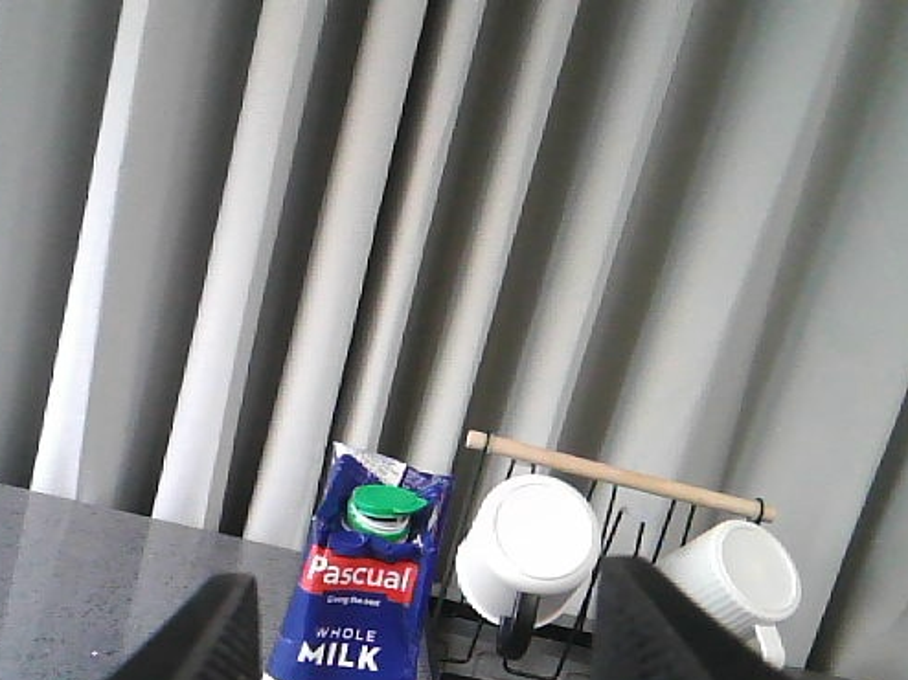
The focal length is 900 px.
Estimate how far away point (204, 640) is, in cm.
9.4
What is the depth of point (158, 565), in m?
0.722
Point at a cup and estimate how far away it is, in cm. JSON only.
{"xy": [526, 552], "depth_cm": 61.2}
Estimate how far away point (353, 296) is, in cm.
79.2
